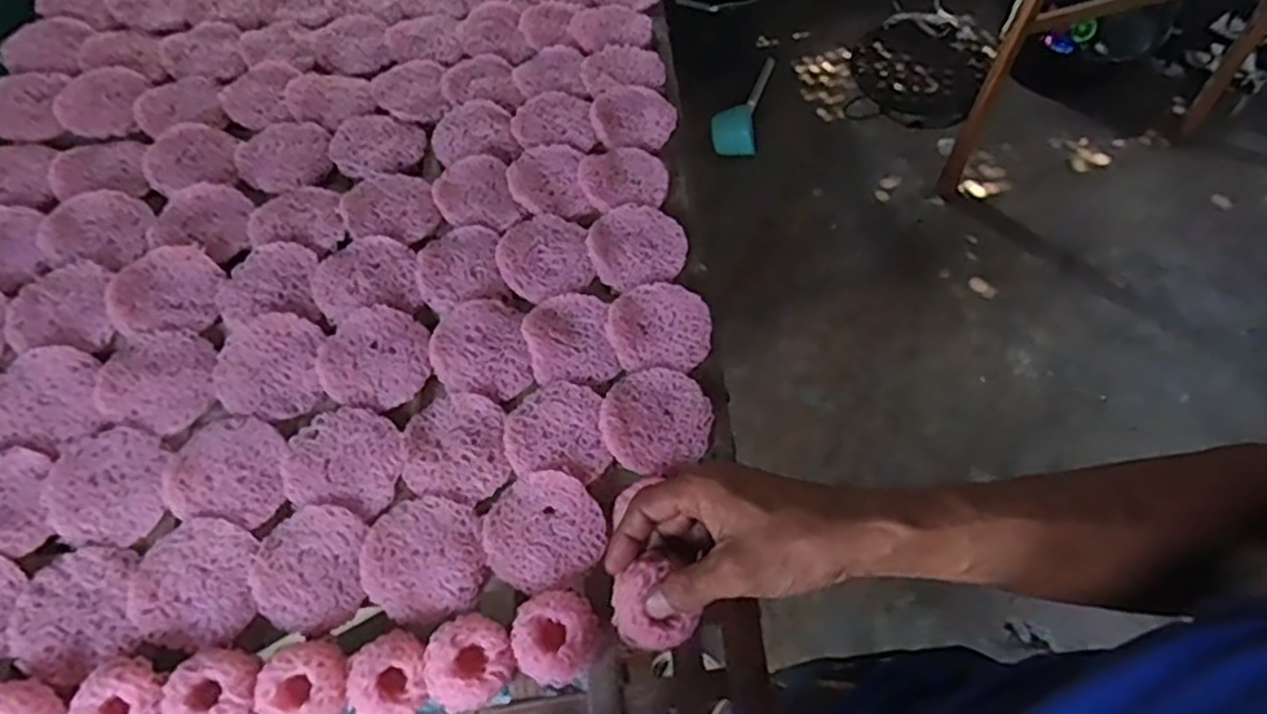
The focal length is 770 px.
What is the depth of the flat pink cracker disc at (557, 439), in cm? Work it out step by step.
Edge pixels: (505, 453), (610, 453)
Actual span: about 7.2 cm
Span in the image = 610 - 505 = 105 px
Depth = focal length * actual span / span in the image = 770 * 7.2 / 105 = 52.8 cm
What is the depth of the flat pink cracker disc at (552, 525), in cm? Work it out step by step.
Edge pixels: (481, 537), (608, 537)
Actual span: about 8.3 cm
Span in the image = 608 - 481 = 127 px
Depth = focal length * actual span / span in the image = 770 * 8.3 / 127 = 50.3 cm
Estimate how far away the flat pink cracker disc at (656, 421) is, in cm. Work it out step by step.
Edge pixels: (598, 421), (713, 421)
Actual span: about 8.0 cm
Span in the image = 713 - 598 = 115 px
Depth = focal length * actual span / span in the image = 770 * 8.0 / 115 = 53.6 cm
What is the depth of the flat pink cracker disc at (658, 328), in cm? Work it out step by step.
Edge pixels: (605, 328), (712, 328)
Actual span: about 8.0 cm
Span in the image = 712 - 605 = 107 px
Depth = focal length * actual span / span in the image = 770 * 8.0 / 107 = 57.6 cm
